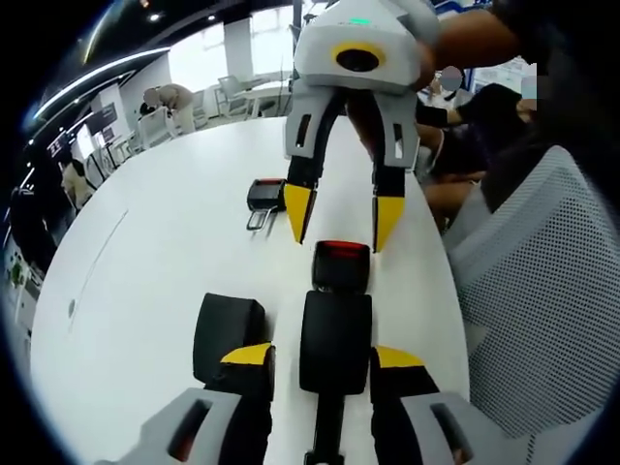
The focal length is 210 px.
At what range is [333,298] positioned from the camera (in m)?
0.15

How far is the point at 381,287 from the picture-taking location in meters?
0.19

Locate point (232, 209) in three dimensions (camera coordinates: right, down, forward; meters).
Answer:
(-0.118, -0.051, 0.256)

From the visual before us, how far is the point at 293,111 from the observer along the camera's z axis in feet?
0.44

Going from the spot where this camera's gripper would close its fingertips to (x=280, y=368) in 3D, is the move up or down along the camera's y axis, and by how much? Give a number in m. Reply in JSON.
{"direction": "down", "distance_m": 0.038}

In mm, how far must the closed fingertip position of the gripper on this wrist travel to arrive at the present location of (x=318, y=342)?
17

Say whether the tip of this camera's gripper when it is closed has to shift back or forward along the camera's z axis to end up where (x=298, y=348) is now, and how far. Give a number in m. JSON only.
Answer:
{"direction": "forward", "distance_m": 0.037}

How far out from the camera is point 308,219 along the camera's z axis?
168 millimetres

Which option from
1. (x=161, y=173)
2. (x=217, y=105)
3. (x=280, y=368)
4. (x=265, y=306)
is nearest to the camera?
(x=280, y=368)

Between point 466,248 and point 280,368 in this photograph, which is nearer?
point 280,368

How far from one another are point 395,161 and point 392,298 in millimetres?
120

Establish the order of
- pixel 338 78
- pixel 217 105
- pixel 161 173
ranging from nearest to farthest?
pixel 338 78, pixel 161 173, pixel 217 105

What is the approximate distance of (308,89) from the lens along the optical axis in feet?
0.41

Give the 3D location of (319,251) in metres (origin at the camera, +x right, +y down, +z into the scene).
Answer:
(-0.001, 0.003, 0.178)

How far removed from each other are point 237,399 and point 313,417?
10.1cm

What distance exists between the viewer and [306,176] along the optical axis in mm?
152

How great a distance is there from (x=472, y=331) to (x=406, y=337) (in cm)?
8.8

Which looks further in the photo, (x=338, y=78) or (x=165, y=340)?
(x=165, y=340)

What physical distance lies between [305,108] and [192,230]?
0.680 ft

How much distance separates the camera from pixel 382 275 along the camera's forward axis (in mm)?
194

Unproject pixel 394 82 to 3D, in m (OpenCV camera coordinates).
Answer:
(0.050, -0.110, 0.098)

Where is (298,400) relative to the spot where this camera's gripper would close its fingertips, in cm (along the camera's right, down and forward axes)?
(-2.0, 5.9, 1.0)

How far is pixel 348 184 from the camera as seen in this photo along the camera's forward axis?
0.29 meters

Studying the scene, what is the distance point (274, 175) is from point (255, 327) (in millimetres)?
236

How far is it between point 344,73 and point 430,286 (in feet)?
0.66

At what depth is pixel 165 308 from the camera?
168 mm
